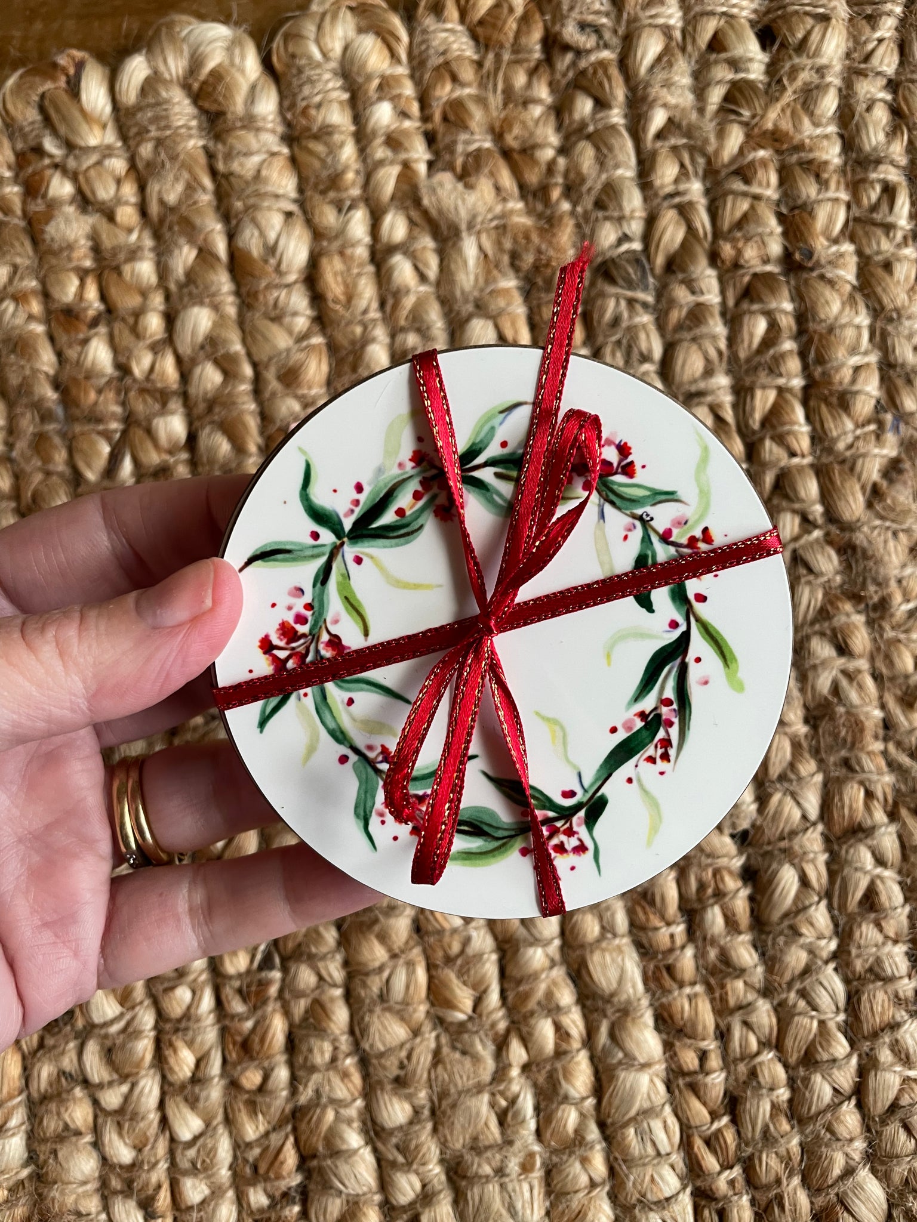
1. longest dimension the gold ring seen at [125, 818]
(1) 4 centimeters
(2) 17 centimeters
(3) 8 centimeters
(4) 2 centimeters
4
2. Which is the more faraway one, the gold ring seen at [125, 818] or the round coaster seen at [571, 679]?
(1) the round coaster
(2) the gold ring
2
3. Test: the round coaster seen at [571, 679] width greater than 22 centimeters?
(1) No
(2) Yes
1
